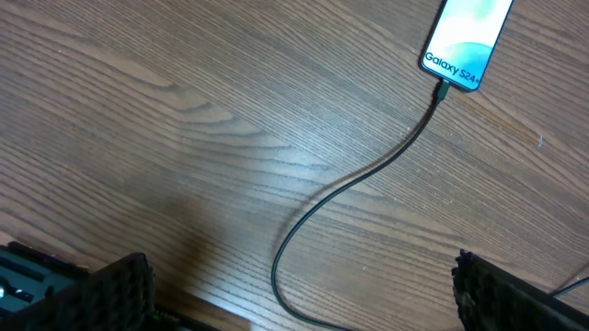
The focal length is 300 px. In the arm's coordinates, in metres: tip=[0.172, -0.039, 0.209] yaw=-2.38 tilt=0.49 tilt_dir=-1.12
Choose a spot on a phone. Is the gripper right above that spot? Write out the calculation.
Phone: at (471, 21)
Going straight down, the gripper lands at: (259, 199)
Gap right in the image ≈ 0.235 m
Gap up in the image ≈ 0.200 m
Image right, in the arm's axes = (cos(yaw), sin(yaw)) = (cos(-2.38), sin(-2.38)) = (-0.724, -0.690)
Image up, in the arm's axes = (-sin(yaw), cos(yaw)) = (0.690, -0.724)
Move = gap right × image right + gap up × image up = 0.235 × (-0.724, -0.690) + 0.200 × (0.690, -0.724) = (-0.032, -0.307) m
Goal = tip + move = (0.172, -0.039) + (-0.032, -0.307) = (0.140, -0.346) m
Length of the move = √((-0.032)² + (-0.307)²) = 0.309 m
Lined up (within 0.02 m)? 0.309 ≥ 0.02, so no
